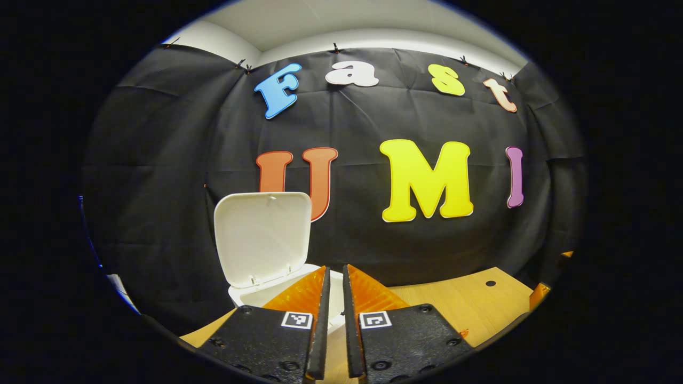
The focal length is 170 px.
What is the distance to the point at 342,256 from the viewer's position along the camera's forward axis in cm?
52.2

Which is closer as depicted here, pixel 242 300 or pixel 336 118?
pixel 242 300

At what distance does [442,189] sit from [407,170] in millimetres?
140

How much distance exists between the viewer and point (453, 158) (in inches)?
18.85

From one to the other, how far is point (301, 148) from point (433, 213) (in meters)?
0.511

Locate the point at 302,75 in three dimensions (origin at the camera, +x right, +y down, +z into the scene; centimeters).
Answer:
(-18.0, -65.3, 60.5)

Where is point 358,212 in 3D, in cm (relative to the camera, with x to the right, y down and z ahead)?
(5.5, 5.8, 52.4)

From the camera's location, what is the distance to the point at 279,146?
0.568 metres

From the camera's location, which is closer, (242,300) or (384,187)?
(242,300)

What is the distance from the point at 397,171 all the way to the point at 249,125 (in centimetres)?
61.8

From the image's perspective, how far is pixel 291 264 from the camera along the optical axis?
0.313 meters

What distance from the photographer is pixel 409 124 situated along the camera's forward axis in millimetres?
517

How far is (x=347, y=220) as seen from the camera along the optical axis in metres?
0.525

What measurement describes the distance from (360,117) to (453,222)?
0.530 meters

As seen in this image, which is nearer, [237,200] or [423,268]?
[237,200]

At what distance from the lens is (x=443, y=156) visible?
485 mm

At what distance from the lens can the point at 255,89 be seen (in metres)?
0.626

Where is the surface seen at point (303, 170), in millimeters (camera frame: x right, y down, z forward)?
(-121, -94, 550)

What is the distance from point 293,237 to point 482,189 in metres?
0.628

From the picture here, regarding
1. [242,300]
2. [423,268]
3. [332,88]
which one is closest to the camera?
[242,300]

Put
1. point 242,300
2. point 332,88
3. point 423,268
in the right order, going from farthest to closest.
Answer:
point 332,88, point 423,268, point 242,300

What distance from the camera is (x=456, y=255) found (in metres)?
0.486

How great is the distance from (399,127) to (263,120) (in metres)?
0.537
